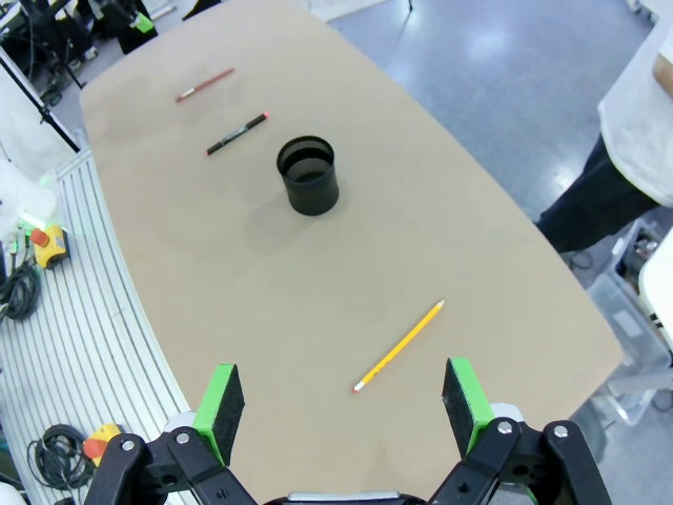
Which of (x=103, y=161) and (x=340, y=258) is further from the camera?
(x=103, y=161)

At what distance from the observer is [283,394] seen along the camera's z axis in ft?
1.669

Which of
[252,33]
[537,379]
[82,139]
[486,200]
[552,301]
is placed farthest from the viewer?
[82,139]

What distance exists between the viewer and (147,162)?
0.666 metres

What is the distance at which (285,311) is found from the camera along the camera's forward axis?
21.60 inches

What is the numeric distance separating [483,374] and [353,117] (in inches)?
19.06

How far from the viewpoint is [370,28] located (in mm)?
2095

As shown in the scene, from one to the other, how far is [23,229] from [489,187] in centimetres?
105.2

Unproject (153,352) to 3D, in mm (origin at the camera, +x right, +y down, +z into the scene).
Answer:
(-362, 178, 678)

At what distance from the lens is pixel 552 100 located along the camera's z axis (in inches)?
71.56

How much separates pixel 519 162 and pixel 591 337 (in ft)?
4.660

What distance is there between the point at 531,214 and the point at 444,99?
768mm

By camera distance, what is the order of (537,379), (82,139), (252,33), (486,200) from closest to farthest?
(537,379), (486,200), (252,33), (82,139)

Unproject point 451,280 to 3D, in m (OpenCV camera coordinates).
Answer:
(0.169, 0.027, 0.546)

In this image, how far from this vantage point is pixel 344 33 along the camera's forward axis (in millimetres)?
2092

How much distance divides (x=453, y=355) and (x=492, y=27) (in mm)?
2465

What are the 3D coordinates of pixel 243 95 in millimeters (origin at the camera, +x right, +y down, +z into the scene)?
(-188, -336, 703)

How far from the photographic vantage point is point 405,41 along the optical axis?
6.678 ft

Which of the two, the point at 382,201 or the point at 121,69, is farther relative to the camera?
the point at 121,69

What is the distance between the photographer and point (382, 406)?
1.618ft

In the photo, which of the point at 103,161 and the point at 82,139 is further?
the point at 82,139

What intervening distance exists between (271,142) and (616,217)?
36.24 inches

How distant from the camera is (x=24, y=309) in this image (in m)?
0.703
